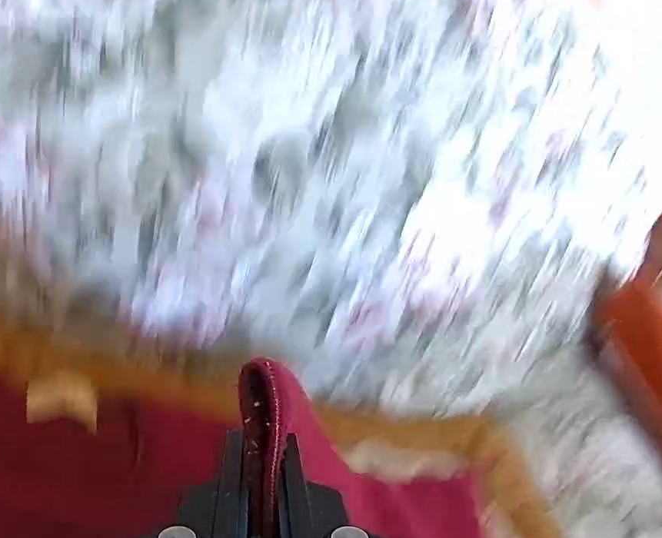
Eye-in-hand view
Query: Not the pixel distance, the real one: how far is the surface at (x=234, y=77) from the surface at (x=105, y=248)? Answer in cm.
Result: 14.9 centimetres.
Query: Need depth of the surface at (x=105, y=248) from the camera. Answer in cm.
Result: 28.4 centimetres.
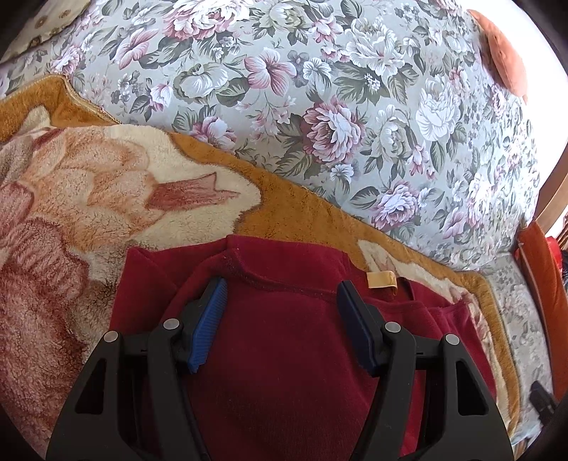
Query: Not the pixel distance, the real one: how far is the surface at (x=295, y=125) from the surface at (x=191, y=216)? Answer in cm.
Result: 16.9 centimetres.
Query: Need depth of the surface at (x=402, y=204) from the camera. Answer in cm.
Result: 30.5 centimetres.
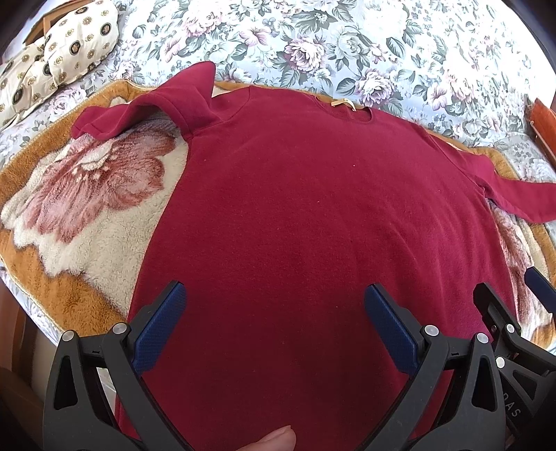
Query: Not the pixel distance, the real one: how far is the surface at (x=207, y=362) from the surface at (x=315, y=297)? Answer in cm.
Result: 7.8 centimetres.
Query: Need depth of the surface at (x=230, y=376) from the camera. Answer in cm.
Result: 10.1 centimetres.
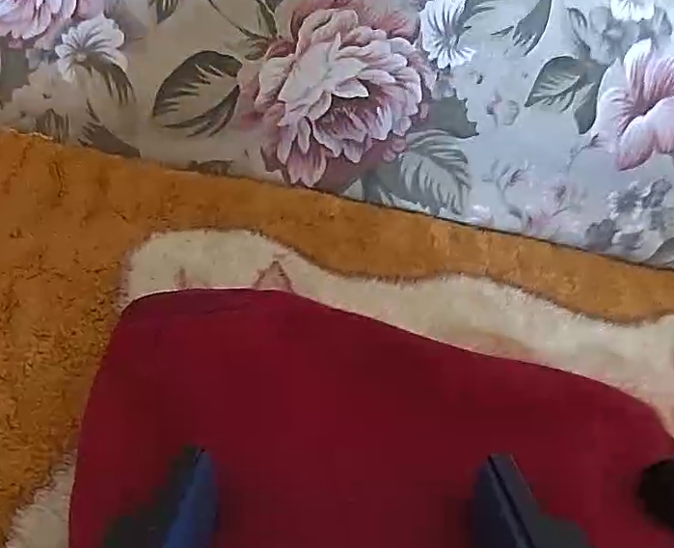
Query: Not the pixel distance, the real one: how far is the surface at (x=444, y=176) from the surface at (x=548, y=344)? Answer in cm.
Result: 9.8 centimetres.
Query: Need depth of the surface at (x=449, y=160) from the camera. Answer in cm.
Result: 27.6 centimetres.
